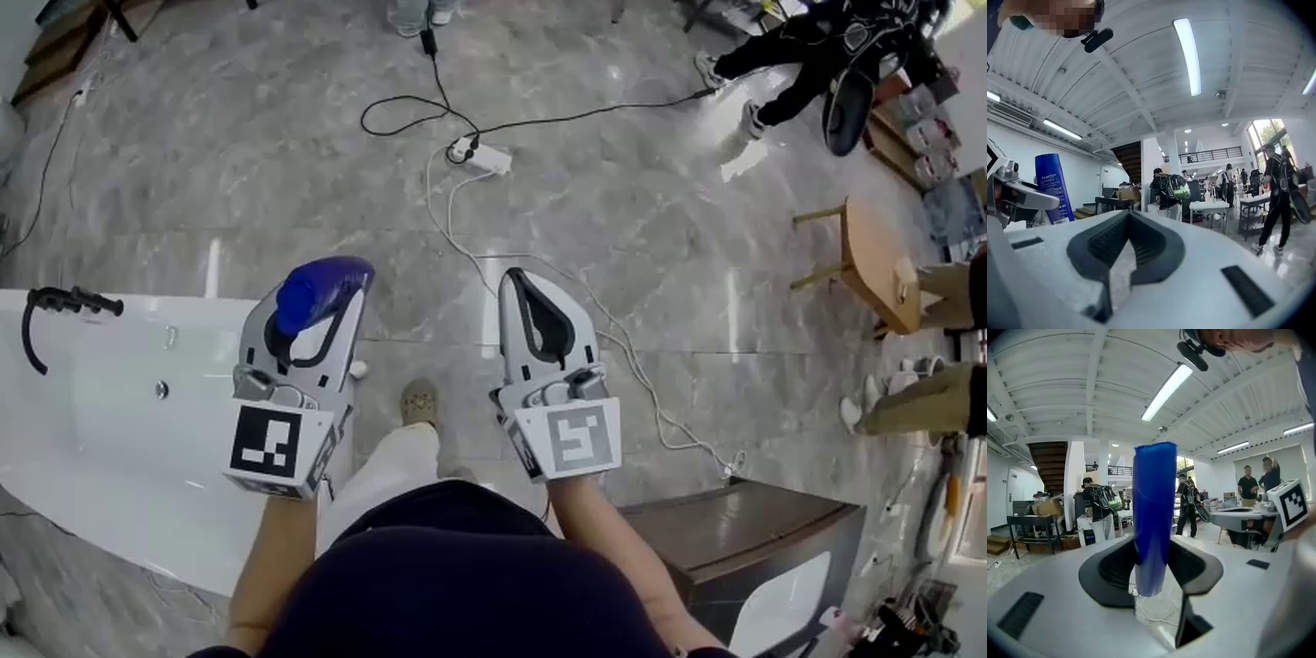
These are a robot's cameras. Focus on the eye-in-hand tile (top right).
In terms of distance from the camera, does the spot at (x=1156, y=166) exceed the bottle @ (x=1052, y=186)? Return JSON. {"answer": true}
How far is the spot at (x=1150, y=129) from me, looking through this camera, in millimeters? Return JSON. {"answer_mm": 2760}
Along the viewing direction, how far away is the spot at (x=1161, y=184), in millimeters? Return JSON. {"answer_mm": 1592}
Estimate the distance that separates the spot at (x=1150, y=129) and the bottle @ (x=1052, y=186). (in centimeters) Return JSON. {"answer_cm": 286.2}
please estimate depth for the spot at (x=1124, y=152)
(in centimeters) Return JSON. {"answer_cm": 385.6}
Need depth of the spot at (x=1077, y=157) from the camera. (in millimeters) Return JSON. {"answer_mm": 3388}
